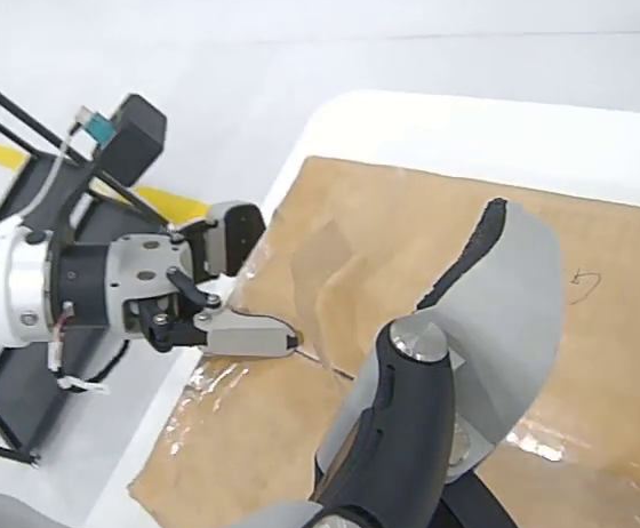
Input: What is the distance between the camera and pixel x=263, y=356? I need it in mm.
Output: Around 320 mm.
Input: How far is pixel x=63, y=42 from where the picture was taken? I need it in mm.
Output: Its depth is about 2460 mm.
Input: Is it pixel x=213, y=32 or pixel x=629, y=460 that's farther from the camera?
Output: It's pixel x=213, y=32.
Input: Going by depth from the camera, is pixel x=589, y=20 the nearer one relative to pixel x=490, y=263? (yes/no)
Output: No.
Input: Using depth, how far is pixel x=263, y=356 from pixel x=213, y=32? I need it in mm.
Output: Approximately 1857 mm.
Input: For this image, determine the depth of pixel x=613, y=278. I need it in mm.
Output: It's 263 mm away.
